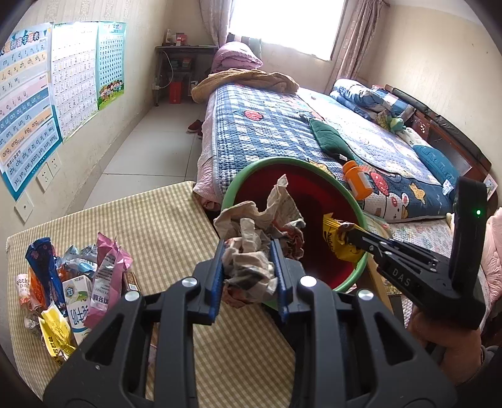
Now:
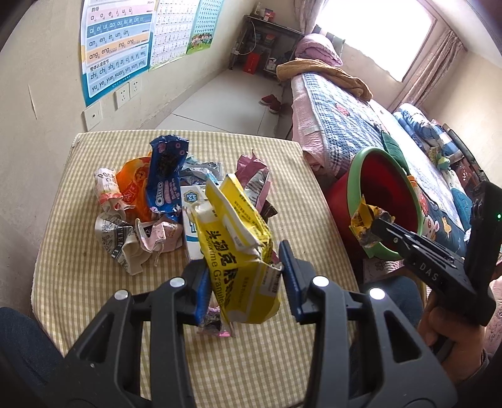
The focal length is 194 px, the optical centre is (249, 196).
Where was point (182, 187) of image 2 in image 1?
[64, 283]
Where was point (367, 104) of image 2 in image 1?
[294, 95]
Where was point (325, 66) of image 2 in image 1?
[239, 72]
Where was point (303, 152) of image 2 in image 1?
[193, 193]
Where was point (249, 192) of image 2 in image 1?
[100, 282]
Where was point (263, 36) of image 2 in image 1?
[180, 62]
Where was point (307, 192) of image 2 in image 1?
[194, 245]
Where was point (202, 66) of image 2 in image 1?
[122, 115]
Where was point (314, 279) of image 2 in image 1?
on the gripper
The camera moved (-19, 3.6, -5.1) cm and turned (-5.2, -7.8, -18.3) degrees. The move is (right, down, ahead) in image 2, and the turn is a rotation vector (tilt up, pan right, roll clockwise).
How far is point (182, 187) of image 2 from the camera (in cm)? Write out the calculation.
In image 1: (64, 283)
Lens distortion: too large to triangulate
Depth ≈ 26.2 cm
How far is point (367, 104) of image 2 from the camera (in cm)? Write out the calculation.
In image 1: (294, 95)
Lens distortion: too large to triangulate
Depth ≈ 118.3 cm
